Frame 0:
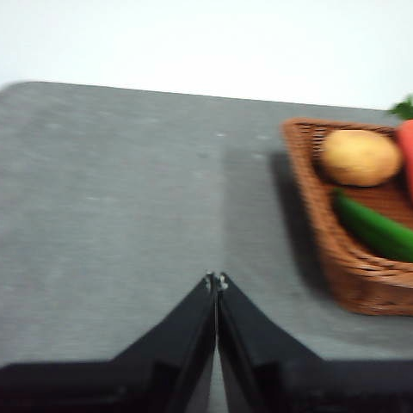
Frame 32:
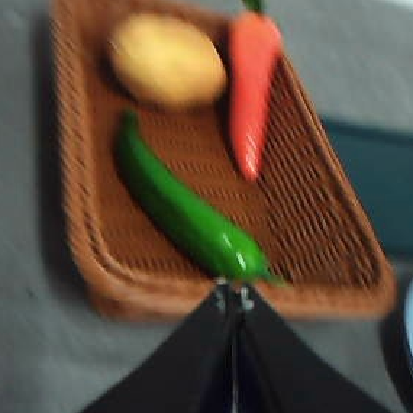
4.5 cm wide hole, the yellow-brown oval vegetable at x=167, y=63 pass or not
No.
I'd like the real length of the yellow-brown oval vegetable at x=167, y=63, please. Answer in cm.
Approx. 9.0 cm.
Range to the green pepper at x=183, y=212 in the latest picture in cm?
Approx. 38.2 cm.
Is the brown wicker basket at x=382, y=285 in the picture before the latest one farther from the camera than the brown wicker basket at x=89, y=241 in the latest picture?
No.
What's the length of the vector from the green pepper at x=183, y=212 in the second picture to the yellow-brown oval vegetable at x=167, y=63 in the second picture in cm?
Approx. 12.0 cm.
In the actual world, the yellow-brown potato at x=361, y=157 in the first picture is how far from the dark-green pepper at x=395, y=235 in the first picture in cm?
Approx. 11.6 cm.
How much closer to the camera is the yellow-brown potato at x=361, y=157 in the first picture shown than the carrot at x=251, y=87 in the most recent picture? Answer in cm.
7.9 cm.
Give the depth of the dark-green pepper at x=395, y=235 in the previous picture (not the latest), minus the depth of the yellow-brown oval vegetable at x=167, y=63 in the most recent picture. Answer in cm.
-13.0 cm.
